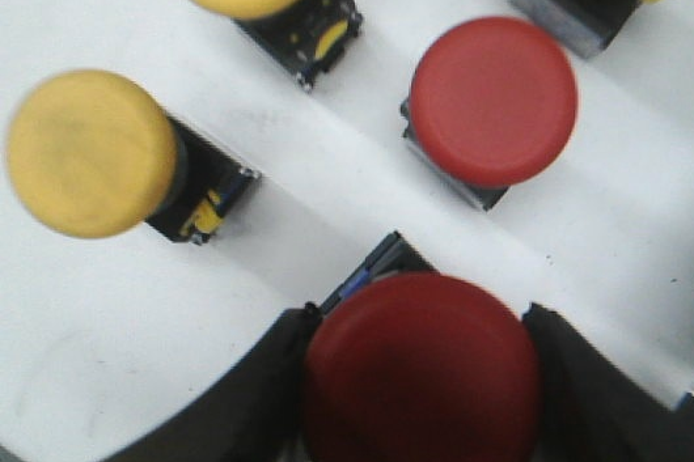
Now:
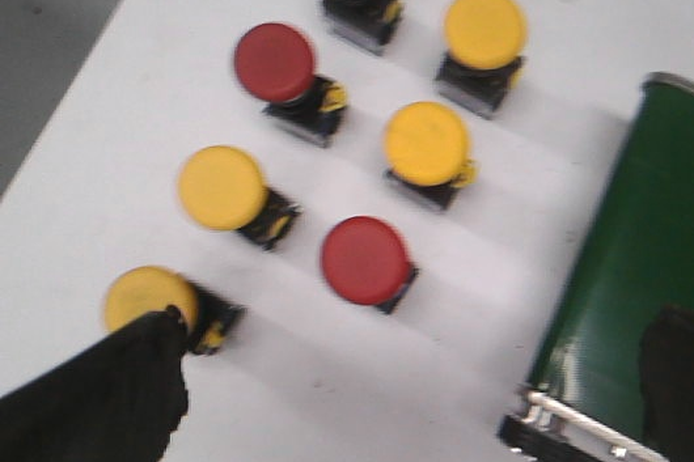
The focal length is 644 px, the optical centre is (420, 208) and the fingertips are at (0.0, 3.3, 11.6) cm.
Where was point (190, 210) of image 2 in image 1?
out of view
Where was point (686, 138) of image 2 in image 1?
out of view
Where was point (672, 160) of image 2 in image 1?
out of view
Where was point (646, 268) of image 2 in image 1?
out of view
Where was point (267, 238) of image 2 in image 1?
[309, 60]
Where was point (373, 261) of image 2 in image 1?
[515, 99]
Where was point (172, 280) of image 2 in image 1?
[138, 102]
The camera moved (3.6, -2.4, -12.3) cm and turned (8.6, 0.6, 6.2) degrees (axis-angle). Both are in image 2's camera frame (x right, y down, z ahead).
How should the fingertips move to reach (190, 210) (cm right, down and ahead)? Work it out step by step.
Match in image 1: out of view, so can't triangulate
Depth ≈ 27.6 cm
Right of the camera = (x - centre x) × depth / focal length = (190 - 420) × 27.6 / 644 = -9.9 cm
Down from the camera = (y - centre y) × depth / focal length = (210 - 208) × 27.6 / 644 = 0.1 cm
Offset = (right, down, depth) - fingertips = (-9.9, 0.1, 27.6) - (0.0, 3.3, 11.6) = (-9.9, -3.2, 16.0) cm
Would closing now pinch that exact spot? no
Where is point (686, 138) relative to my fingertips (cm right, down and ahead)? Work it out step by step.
Match in image 1: out of view, so can't triangulate
Depth ≈ 28.3 cm
Right of the camera = (x - centre x) × depth / focal length = (686 - 420) × 28.3 / 644 = 11.7 cm
Down from the camera = (y - centre y) × depth / focal length = (138 - 208) × 28.3 / 644 = -3.1 cm
Offset = (right, down, depth) - fingertips = (11.7, -3.1, 28.3) - (0.0, 3.3, 11.6) = (11.7, -6.4, 16.7) cm
Would closing now pinch that exact spot? no
